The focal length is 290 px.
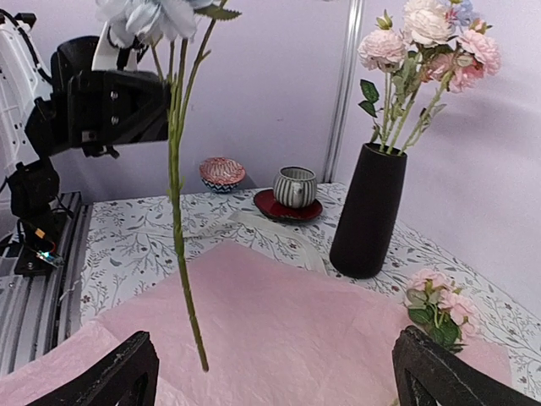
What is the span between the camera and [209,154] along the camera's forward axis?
73.1cm

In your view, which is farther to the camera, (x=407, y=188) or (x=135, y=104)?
(x=407, y=188)

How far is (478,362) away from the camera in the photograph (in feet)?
0.951

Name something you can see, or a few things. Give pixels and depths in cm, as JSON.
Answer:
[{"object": "striped cup", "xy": [295, 186], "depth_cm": 60.0}]

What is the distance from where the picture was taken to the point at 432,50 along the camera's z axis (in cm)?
33.5

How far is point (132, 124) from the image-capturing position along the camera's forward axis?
0.667 ft

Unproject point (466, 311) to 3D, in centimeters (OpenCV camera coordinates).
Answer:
(27.0, 15.3, 31.6)

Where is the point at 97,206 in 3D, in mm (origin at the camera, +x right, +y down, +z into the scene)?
(-387, 12, 560)

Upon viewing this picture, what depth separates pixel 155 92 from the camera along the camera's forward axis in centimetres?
18.8

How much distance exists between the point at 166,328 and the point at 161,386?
0.275ft

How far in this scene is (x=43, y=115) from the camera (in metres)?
0.261

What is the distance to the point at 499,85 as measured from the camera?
41.1 cm

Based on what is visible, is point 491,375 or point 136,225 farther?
point 136,225

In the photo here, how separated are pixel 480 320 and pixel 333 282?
0.898ft

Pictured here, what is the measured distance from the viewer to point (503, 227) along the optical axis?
0.441m

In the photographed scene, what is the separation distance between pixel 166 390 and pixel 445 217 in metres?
0.620

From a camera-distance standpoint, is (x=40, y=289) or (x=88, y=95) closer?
(x=88, y=95)

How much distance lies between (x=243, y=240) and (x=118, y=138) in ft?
1.137
